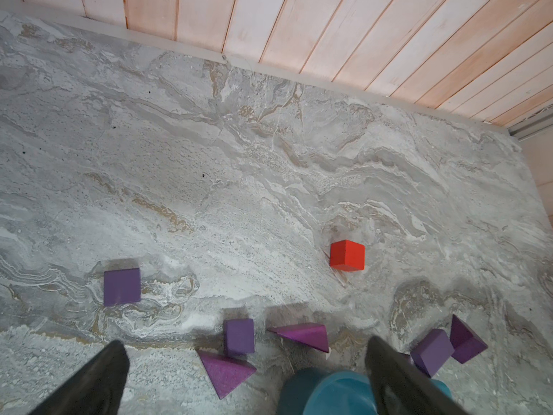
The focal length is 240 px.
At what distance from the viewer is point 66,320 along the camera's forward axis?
0.19 m

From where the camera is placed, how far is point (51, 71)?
9.39 inches

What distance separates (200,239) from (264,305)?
100 mm

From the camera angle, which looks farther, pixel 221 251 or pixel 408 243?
pixel 408 243

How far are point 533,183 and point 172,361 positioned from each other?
31.35 inches

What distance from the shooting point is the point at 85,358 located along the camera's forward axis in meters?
0.19

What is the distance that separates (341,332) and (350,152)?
0.24m

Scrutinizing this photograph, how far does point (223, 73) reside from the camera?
338 mm

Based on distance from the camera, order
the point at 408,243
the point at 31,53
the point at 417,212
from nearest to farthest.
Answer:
the point at 31,53 < the point at 408,243 < the point at 417,212

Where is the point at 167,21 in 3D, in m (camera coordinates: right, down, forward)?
(-0.150, -0.237, 0.316)

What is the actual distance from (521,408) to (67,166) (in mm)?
678

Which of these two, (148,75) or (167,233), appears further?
(148,75)

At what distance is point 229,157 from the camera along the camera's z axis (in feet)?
1.00

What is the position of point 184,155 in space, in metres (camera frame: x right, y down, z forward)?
(-0.111, -0.058, 0.279)

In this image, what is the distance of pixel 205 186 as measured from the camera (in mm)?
279

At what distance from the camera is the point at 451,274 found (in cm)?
41.8

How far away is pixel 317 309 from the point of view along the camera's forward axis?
0.30 m

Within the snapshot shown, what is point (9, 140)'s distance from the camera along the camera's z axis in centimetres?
20.5

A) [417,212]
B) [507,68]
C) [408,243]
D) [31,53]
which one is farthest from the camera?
[507,68]

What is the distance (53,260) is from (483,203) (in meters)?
0.67

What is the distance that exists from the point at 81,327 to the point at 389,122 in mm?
516

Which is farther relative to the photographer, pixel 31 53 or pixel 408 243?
pixel 408 243

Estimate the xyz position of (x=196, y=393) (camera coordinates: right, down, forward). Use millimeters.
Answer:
(-77, 166, 219)
